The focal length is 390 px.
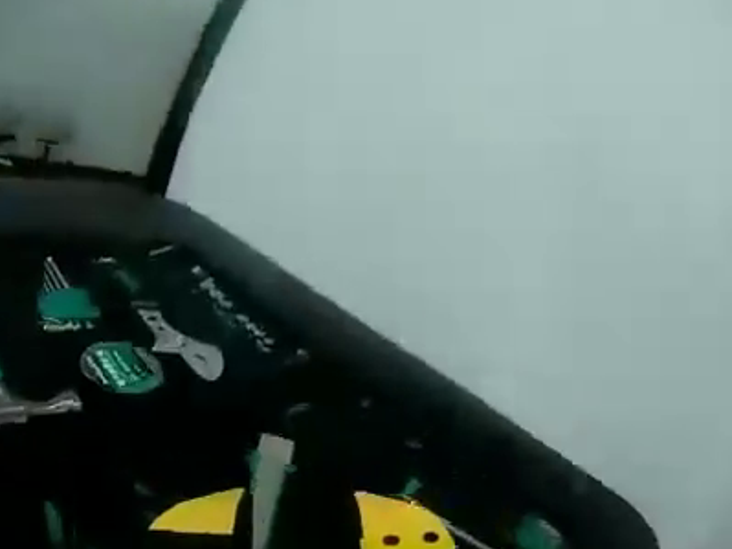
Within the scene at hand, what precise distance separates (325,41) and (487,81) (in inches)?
13.63

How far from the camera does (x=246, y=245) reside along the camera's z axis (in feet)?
2.458

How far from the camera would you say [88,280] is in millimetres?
277

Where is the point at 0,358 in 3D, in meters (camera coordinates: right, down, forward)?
(-0.207, 0.043, 0.146)

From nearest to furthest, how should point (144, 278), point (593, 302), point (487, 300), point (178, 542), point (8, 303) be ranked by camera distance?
point (178, 542) → point (8, 303) → point (144, 278) → point (593, 302) → point (487, 300)

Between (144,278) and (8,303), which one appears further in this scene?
(144,278)

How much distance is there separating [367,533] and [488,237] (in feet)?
1.662

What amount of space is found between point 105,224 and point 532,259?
58.1 cm

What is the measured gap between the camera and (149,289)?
1.032 feet

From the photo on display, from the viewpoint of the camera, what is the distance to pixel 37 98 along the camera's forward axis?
56.3 centimetres

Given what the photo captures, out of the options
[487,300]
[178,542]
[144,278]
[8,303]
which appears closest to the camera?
[178,542]

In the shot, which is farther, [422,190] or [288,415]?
[422,190]

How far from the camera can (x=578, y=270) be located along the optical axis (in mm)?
475

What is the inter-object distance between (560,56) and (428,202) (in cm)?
33.4

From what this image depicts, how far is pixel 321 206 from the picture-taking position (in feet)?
2.227

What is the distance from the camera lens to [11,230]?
28.3 cm

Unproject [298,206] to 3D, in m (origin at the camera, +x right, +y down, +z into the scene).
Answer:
(-0.123, -0.127, 0.705)

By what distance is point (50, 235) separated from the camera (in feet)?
1.035

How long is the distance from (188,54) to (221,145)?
0.308 meters

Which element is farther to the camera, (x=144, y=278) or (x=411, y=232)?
(x=411, y=232)

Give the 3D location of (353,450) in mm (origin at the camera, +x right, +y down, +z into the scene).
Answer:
(-6, 116, 240)

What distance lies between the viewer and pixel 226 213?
2.625 feet

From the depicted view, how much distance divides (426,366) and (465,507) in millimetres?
321
